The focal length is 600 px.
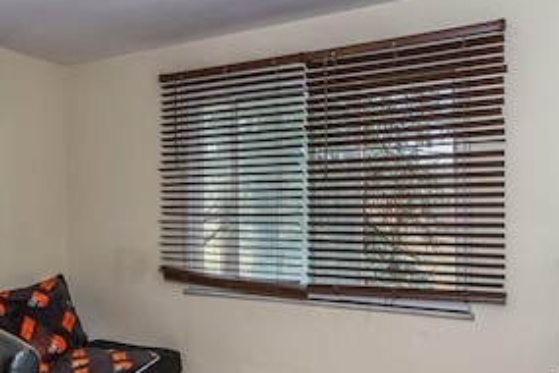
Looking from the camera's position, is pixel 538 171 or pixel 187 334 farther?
pixel 187 334

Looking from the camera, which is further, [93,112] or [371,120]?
[93,112]

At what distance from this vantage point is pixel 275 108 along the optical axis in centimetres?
335

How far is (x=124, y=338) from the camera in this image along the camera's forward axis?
3747 millimetres

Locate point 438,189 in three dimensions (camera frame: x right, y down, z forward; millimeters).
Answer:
(707, 21, 3012)

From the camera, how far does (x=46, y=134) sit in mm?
3829

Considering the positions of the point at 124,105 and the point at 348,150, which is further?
the point at 124,105

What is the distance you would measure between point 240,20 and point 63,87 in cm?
148

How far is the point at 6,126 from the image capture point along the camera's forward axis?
349 centimetres

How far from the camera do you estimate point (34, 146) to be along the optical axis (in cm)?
372

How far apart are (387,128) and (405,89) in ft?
0.65

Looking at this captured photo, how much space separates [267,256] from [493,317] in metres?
1.12

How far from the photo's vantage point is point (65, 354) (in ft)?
10.7

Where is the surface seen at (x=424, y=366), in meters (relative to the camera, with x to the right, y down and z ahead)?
(0.67, 0.87, 3.04)

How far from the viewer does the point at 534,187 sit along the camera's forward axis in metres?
2.88

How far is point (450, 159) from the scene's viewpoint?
3.00 meters

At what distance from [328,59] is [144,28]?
1.01 m

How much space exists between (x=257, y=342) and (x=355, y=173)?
1.08 m

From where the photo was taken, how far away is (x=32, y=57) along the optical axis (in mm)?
3725

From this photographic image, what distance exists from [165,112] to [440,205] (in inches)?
65.5

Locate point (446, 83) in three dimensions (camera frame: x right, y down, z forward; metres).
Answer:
(0.73, -0.47, 3.00)
